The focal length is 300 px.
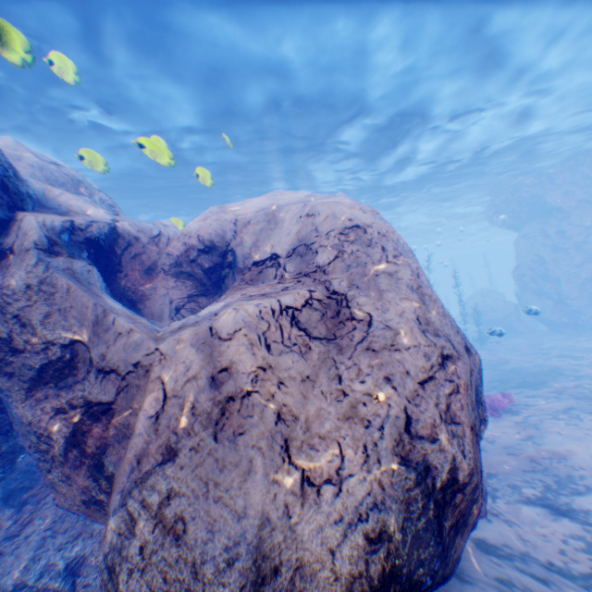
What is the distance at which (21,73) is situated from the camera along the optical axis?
9.77m

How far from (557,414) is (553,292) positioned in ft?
57.2

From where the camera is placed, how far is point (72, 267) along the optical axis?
3.99 meters

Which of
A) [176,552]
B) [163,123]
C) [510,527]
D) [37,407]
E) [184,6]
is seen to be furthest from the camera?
[163,123]

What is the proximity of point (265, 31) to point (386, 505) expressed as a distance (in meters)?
12.3

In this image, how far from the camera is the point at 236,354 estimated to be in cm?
310

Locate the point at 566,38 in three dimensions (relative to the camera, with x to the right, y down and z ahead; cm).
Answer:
(997, -949, 1091)

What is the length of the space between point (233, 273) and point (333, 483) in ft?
12.5

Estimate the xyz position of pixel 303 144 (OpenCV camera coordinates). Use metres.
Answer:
(0.42, -8.17, 15.99)

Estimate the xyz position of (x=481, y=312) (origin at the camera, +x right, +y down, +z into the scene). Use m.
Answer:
(16.69, 1.46, 26.64)

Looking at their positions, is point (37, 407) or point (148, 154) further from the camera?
point (148, 154)

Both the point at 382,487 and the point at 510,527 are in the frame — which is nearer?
the point at 382,487

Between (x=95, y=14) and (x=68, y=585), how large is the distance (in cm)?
1263

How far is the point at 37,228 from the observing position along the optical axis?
3.84m

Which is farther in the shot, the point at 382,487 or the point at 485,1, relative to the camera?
the point at 485,1

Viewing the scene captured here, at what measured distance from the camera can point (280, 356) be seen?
3242 millimetres

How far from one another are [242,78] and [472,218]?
36.0m

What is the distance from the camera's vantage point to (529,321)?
26.8m

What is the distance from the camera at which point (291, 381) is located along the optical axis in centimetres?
315

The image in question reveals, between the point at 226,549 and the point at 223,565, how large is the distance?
90 millimetres

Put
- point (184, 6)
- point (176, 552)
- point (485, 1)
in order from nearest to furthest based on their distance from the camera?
point (176, 552), point (184, 6), point (485, 1)

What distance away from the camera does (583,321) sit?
20891mm

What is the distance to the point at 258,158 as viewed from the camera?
665 inches
